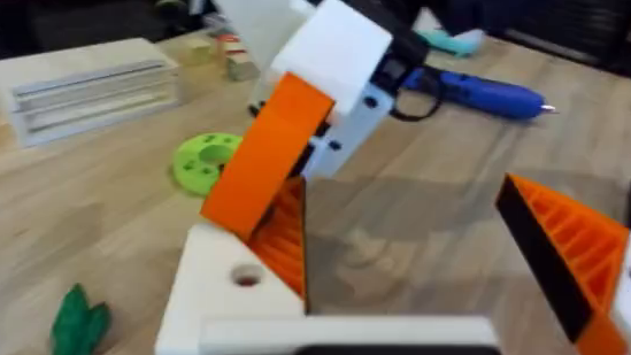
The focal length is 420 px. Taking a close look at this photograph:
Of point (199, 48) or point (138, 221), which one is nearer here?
point (138, 221)

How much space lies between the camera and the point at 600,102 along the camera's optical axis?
703mm

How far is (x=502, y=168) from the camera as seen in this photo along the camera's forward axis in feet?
1.69

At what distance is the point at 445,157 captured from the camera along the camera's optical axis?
20.33 inches

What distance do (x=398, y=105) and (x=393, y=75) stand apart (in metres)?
0.42

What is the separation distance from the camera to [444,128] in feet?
1.89

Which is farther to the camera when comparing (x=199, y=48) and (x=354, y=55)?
(x=199, y=48)

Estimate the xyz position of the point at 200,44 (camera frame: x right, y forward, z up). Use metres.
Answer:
(-0.174, 0.626, 0.202)

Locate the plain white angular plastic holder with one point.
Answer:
(226,294)

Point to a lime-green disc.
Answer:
(206,159)

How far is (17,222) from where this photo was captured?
1.166 feet

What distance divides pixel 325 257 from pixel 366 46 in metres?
0.24

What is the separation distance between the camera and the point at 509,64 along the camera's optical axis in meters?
0.79

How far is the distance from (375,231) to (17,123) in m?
0.38

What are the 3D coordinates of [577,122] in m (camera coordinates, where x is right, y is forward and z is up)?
(0.391, 0.635, 0.083)

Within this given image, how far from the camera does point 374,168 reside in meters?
0.48

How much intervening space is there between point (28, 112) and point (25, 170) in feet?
0.22

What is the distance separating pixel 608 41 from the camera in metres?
1.47

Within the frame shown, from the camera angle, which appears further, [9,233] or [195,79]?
[195,79]
